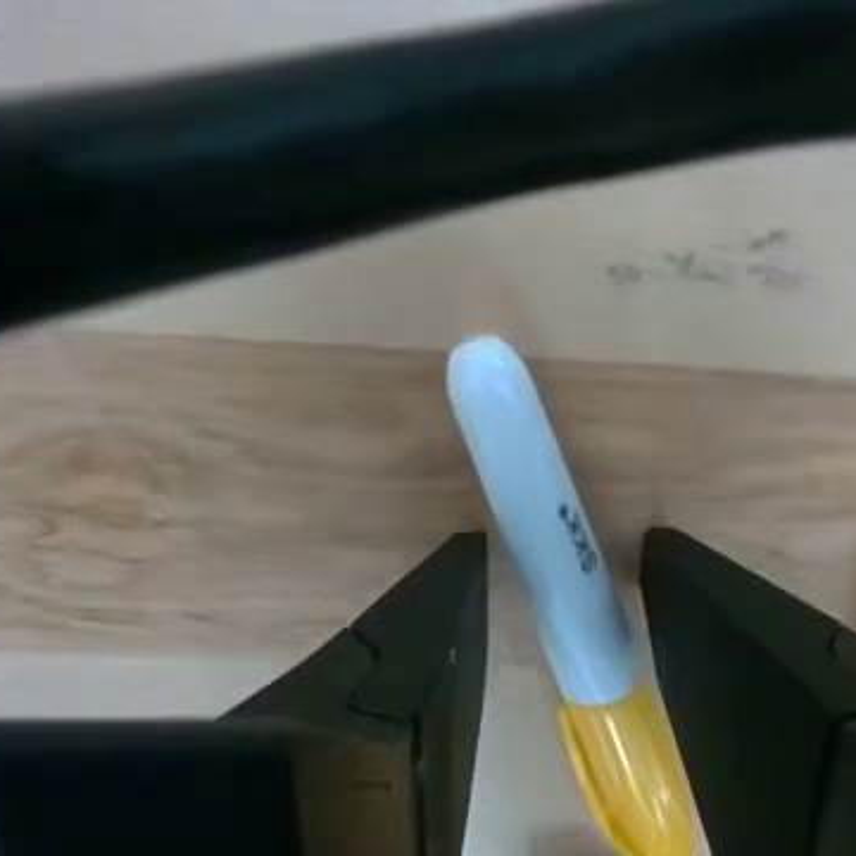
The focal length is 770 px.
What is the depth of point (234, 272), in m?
0.092
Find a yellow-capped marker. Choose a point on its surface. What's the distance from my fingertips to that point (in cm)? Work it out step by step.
Where the fingertips would meet: pixel (575, 570), depth ≈ 11.0 cm
Yellow-capped marker: pixel (619, 738), depth ≈ 10.9 cm
Ahead = object depth - fingertip depth = 10.9 - 11.0 = -0.1 cm
Right of the fingertips ≈ 0.6 cm
Down from the fingertips ≈ 2.4 cm
Straight-line distance = √(ahead² + right² + down²) = √((-0.1)² + 0.6² + 2.4²) = 2.5 cm
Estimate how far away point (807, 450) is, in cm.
10.6
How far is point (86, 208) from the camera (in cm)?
8.8
